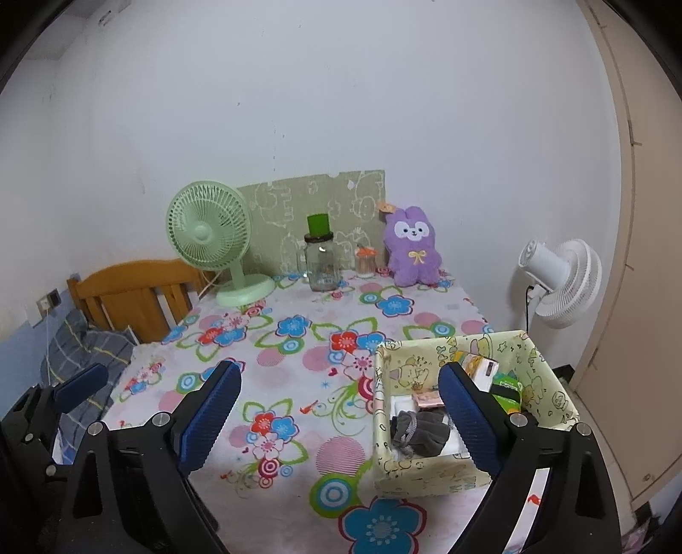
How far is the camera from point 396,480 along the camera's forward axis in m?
0.15

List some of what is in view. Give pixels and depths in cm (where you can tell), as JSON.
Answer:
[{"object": "yellow-green fabric box", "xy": [554, 394]}, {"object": "purple plush bunny", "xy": [412, 246], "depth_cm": 61.7}, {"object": "white fan", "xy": [559, 284], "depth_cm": 56.0}]

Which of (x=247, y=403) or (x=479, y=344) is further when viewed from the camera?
(x=247, y=403)

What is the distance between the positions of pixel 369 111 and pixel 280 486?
2.608 ft

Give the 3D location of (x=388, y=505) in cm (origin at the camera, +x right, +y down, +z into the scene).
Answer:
(5.0, 21.6, 19.7)

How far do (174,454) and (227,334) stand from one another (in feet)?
1.61

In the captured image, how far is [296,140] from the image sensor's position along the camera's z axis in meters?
0.62

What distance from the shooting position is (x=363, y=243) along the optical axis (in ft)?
2.45

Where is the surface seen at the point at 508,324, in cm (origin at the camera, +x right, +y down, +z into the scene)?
(64.6, 12.3, 84.8)

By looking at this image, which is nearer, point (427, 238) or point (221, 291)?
point (427, 238)

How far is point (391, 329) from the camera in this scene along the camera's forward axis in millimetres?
481

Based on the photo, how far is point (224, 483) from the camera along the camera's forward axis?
224 millimetres

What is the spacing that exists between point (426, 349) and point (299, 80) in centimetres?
72.0

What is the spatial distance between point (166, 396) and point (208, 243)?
1.075 ft

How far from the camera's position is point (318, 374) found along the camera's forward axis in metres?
0.39

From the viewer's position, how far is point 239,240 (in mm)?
545

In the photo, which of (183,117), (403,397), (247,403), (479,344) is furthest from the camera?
(183,117)

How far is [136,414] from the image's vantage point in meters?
0.31
